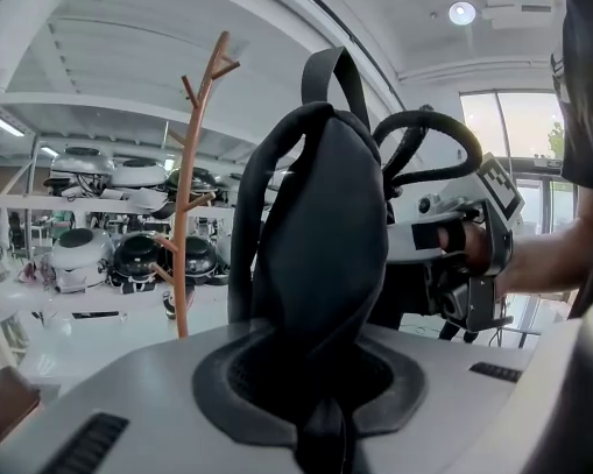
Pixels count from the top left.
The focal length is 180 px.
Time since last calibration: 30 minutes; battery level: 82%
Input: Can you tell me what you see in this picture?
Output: A black fabric item with straps and a loop stands close up in a bright white workspace, with a brown pegged post, shelves of rounded devices and a person's arm holding some equipment behind it.
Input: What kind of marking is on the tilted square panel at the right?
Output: A blocky black-and-white pattern
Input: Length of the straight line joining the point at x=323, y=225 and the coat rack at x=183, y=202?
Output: 47.5 cm
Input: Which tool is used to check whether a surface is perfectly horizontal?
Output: A spirit level
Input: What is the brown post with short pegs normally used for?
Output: It is normally used for hanging up coats, hats or bags.
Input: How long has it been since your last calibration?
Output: 30 minutes
